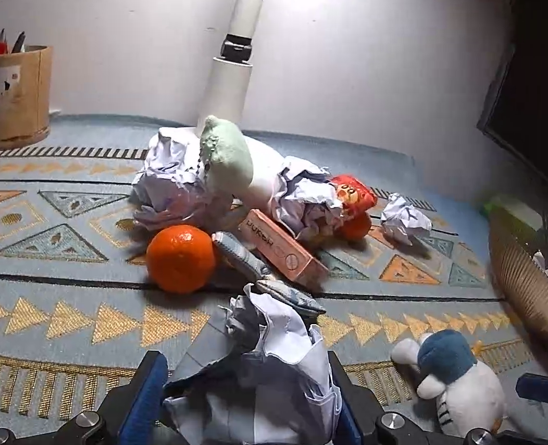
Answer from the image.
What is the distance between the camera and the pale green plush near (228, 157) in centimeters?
19.0cm

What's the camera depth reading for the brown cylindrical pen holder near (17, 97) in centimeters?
25.4cm

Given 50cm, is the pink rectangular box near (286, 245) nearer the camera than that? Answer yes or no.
yes

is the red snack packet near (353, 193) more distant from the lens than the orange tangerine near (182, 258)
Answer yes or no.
yes

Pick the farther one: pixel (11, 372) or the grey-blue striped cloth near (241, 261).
the grey-blue striped cloth near (241, 261)

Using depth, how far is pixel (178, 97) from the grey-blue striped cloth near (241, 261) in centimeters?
30.6cm

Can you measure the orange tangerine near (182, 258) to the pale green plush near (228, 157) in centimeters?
6.8cm

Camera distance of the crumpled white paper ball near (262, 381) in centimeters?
8.2cm

